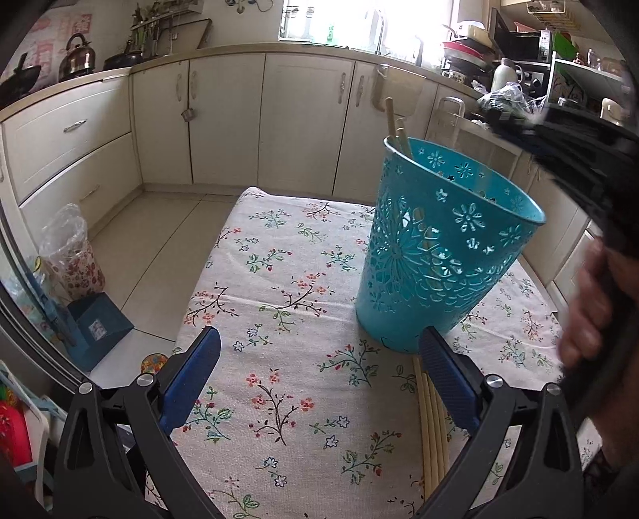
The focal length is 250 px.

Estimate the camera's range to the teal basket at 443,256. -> 130 millimetres
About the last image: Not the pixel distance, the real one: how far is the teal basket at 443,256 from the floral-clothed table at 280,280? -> 170 millimetres
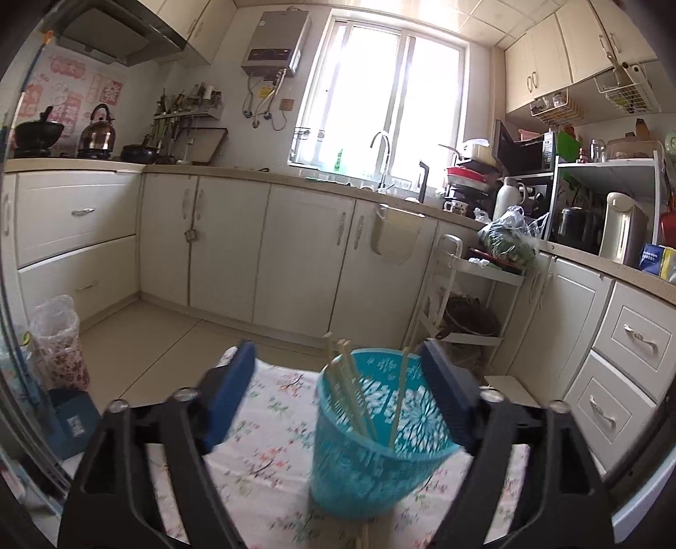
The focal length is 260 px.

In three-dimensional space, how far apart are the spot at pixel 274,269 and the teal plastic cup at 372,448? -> 1071 millimetres
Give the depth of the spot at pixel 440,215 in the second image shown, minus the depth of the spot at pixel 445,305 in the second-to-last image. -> 904 millimetres
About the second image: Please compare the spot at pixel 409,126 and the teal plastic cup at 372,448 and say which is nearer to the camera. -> The teal plastic cup at 372,448
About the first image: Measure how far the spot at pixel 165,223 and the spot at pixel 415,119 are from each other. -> 1233 millimetres
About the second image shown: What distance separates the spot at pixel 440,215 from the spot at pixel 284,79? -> 1359 millimetres
